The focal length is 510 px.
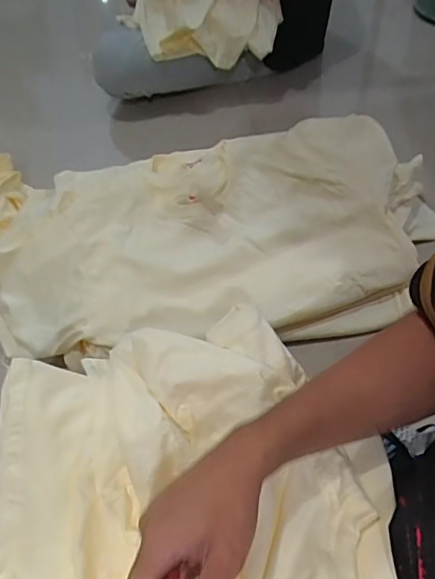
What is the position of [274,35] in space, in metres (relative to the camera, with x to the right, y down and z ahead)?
(0.122, -0.545, 1.117)

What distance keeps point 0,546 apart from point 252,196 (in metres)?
0.581

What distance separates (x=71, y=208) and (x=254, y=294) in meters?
0.313

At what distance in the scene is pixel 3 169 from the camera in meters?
0.954

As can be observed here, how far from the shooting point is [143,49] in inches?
41.98

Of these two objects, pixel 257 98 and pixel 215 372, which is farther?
pixel 257 98

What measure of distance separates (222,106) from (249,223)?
529 mm

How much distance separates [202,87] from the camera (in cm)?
117.8

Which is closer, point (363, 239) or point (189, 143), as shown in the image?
point (363, 239)

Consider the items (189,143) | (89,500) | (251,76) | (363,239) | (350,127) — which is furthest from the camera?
(189,143)

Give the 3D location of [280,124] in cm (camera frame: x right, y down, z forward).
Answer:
(15.3, -40.1, 125.7)

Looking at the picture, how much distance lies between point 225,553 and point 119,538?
0.525ft

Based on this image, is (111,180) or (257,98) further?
(257,98)

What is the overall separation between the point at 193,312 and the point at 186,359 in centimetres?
22.9

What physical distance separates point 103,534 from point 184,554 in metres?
0.142

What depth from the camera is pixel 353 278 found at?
2.476 feet

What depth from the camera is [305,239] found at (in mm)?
785

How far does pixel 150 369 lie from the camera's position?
1.674ft

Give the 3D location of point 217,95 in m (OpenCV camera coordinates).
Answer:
(0.001, -0.448, 1.198)

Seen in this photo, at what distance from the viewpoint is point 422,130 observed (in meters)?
1.141

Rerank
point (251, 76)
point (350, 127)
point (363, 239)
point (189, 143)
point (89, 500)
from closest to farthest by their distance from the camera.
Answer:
point (89, 500) → point (363, 239) → point (350, 127) → point (251, 76) → point (189, 143)

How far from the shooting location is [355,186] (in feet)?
2.642

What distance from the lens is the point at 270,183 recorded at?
0.820m
